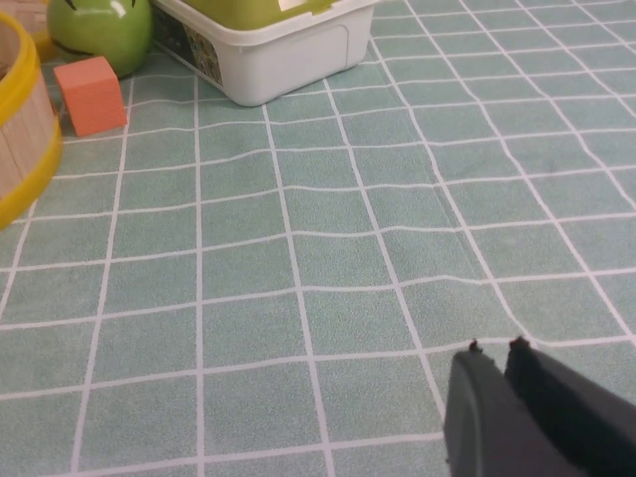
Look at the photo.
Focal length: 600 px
The orange cube seen at <90, 94>: how wide?
[A] 36 mm
[B] 65 mm
[A]
Camera-to-orange cube seen at <90, 94> range?
[A] 381 mm
[B] 207 mm
[A]
Where along the depth axis is the green apple seen at <101, 30>, counting from the camera?
[A] 823 mm
[B] 403 mm
[B]
What is the true 3D distance from the orange cube seen at <90, 94> to the lidded white box seen at <280, 55>?
[A] 63 mm
[B] 124 mm
[B]
